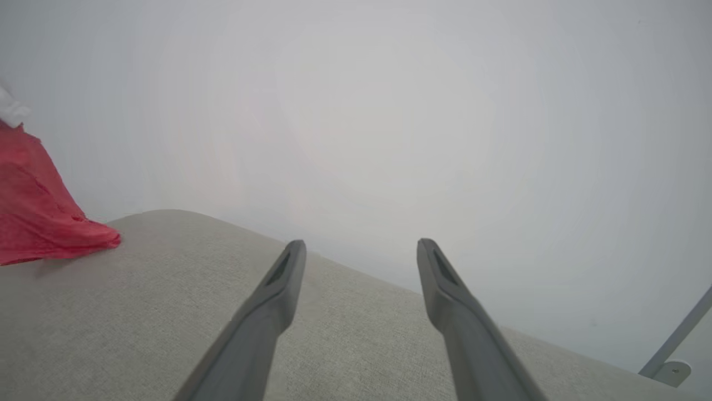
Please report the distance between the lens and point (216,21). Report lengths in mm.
roughly 533 millimeters

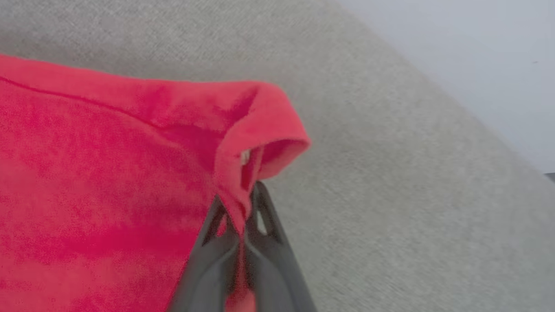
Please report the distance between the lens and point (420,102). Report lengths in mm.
roughly 252 millimeters

